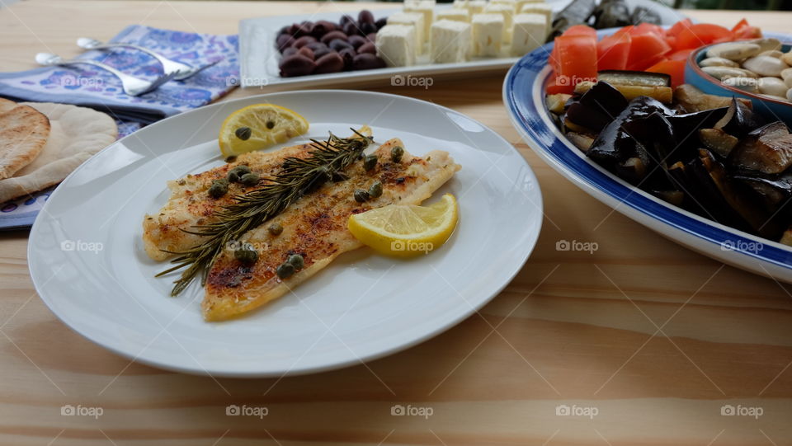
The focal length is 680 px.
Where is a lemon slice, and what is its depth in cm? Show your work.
Location: (406, 227)
Edge pixels: (352, 234), (458, 218)
Size in pixels = sqrt((458 - 352)^2 + (234 - 218)^2) = 107 px
Actual size ≈ 5.5 cm
Depth = focal length * actual size / size in pixels = 680 * 5.5 / 107 = 35.0 cm
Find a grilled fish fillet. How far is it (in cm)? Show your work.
Location: (318, 230)
Edge pixels: (201, 304), (439, 151)
Size in pixels = sqrt((439 - 201)^2 + (304 - 151)^2) = 283 px
Actual size ≈ 14.8 cm
Depth = focal length * actual size / size in pixels = 680 * 14.8 / 283 = 35.6 cm
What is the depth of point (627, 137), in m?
0.346
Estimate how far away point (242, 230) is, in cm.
35.7
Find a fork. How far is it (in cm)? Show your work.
Location: (126, 79)
Edge pixels: (35, 56), (159, 86)
Size in pixels = sqrt((159 - 35)^2 + (86 - 56)^2) = 128 px
Actual size ≈ 10.0 cm
Depth = focal length * actual size / size in pixels = 680 * 10.0 / 128 = 53.1 cm
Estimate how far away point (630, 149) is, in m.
0.347
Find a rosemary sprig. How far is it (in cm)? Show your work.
Location: (267, 203)
Edge pixels: (157, 275), (365, 135)
Size in pixels = sqrt((365 - 157)^2 + (275 - 135)^2) = 251 px
Actual size ≈ 13.9 cm
Depth = focal length * actual size / size in pixels = 680 * 13.9 / 251 = 37.7 cm
